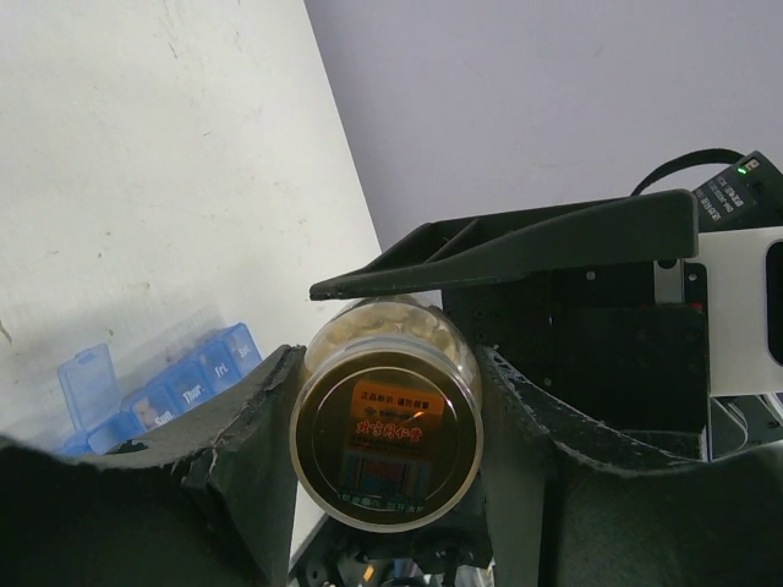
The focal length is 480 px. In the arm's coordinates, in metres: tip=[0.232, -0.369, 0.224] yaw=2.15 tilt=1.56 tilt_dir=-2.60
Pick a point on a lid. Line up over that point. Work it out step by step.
Lid: pixel (88, 379)
Spot straight below the gripper: (1, 450)
Gap right in the image ≈ 0.006 m
Gap up in the image ≈ 0.032 m
Image right, in the arm's axes = (cos(yaw), sin(yaw)) = (cos(2.15), sin(2.15)) = (-0.547, 0.837)
Image up, in the arm's axes = (-sin(yaw), cos(yaw)) = (-0.837, -0.547)
Move = gap right · image right + gap up · image up = 0.006 · (-0.547, 0.837) + 0.032 · (-0.837, -0.547) = (-0.030, -0.012) m
Goal = tip + move = (0.232, -0.369) + (-0.030, -0.012) = (0.202, -0.381) m
Distance to move = √((-0.030)² + (-0.012)²) = 0.032 m
Lined up to begin with (within 0.02 m)? 0.032 ≥ 0.02, so no
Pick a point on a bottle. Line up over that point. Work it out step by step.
Bottle: pixel (387, 443)
Spot straight below the gripper: (1, 450)
Gap right in the image ≈ -0.017 m, ignoring height (the point only appears right of the landing spot because of the viewpoint)
Gap up in the image ≈ -0.035 m
Image right, in the arm's axes = (cos(yaw), sin(yaw)) = (cos(2.15), sin(2.15)) = (-0.547, 0.837)
Image up, in the arm's axes = (-sin(yaw), cos(yaw)) = (-0.837, -0.547)
Move = gap right · image right + gap up · image up = -0.017 · (-0.547, 0.837) + (-0.035) · (-0.837, -0.547) = (0.039, 0.005) m
Goal = tip + move = (0.232, -0.369) + (0.039, 0.005) = (0.271, -0.364) m
Distance to move = √(0.039² + 0.005²) = 0.039 m
Lined up to begin with (within 0.02 m)? 0.039 ≥ 0.02, so no
